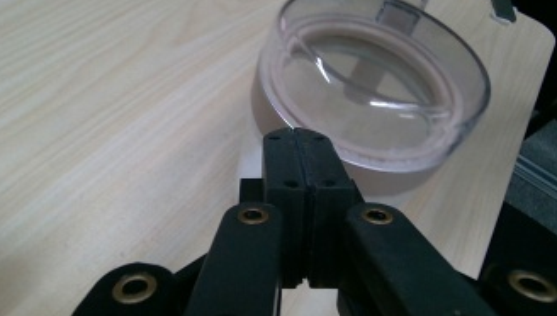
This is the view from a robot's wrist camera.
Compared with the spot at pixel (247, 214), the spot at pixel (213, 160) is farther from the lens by 5.4 in.
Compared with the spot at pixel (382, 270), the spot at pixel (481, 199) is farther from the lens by 7.0 in.
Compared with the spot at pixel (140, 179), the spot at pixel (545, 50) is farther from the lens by 6.3 in.
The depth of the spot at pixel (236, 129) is 9.1 in.
